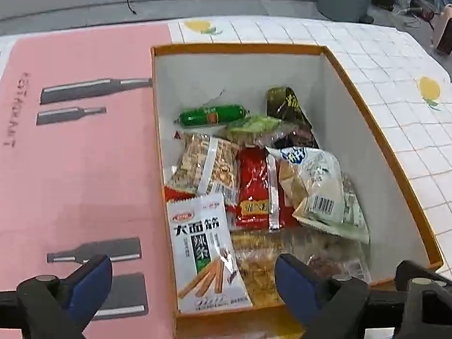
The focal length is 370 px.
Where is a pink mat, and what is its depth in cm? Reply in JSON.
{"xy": [84, 180], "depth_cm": 39.4}
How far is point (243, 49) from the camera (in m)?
0.39
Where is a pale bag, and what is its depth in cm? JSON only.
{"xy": [322, 185], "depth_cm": 30.0}
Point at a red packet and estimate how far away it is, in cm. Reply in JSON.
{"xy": [256, 187], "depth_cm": 35.0}
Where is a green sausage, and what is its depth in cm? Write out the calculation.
Location: (212, 115)
Edges: (178, 118), (248, 112)
Apparent size = sqrt((248 - 178)^2 + (118 - 112)^2) = 70 px
Actual size ≈ 8.2 cm
Depth = focal length * actual size / apparent size = 370 * 8.2 / 70 = 43.3 cm
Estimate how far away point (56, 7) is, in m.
1.42
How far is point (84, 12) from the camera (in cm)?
141.6
